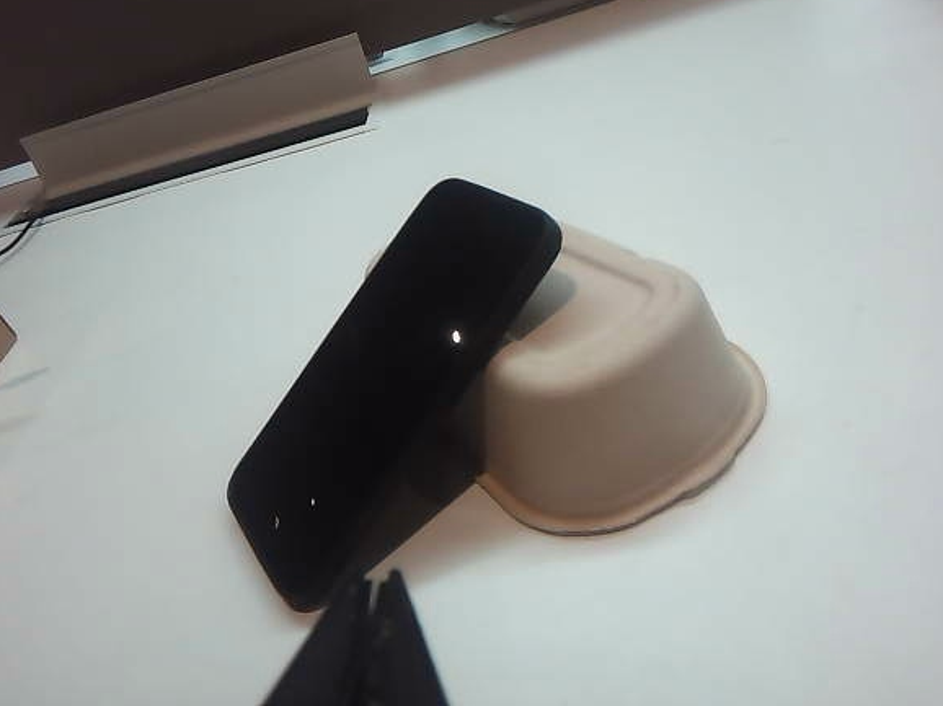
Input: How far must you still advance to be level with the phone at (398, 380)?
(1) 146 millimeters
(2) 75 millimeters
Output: (1)
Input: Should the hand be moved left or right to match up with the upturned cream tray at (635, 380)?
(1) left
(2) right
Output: (2)
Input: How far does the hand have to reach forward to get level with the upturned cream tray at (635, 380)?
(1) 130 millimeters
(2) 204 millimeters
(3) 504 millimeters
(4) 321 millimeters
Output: (1)
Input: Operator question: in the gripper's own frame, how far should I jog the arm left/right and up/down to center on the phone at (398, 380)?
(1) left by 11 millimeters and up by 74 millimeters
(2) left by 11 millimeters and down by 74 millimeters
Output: (2)
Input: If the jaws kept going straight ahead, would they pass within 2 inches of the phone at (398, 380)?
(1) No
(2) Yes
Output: (1)
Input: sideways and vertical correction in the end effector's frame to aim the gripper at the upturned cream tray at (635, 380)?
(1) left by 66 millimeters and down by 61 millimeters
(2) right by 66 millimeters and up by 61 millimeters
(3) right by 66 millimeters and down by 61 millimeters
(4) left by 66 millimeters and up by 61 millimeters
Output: (3)
